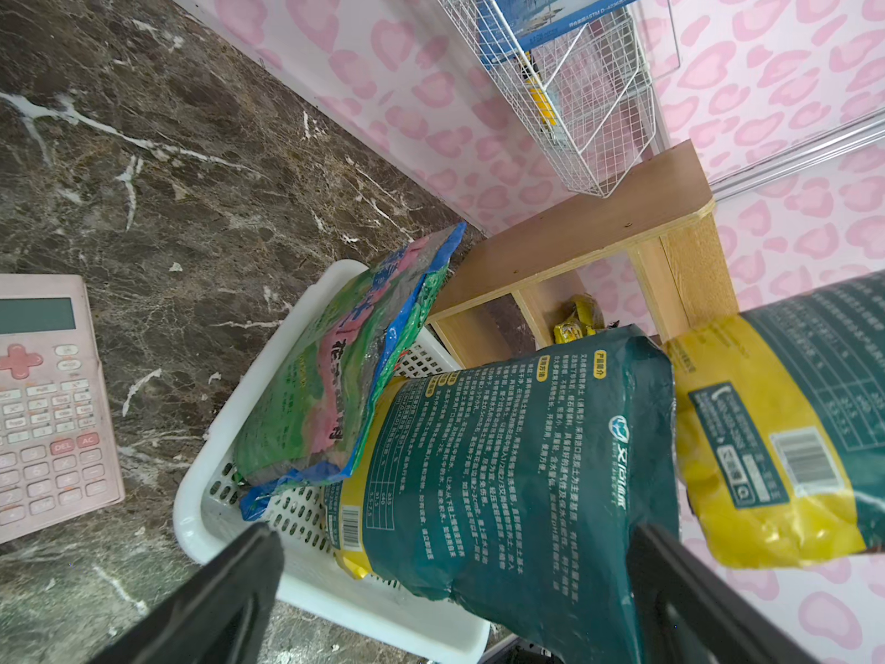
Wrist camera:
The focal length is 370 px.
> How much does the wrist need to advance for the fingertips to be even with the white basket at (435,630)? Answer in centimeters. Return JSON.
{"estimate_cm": 13.4}
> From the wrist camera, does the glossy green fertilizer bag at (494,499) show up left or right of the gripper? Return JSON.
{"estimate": "right"}
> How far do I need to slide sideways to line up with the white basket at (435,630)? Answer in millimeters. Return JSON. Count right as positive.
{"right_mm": -18}
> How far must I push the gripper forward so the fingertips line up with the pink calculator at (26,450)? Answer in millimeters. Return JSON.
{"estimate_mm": 118}
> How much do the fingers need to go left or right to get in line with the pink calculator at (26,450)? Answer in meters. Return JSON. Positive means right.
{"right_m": -0.276}
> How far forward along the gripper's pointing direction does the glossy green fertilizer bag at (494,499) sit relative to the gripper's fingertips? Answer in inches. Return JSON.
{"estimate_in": 4.1}
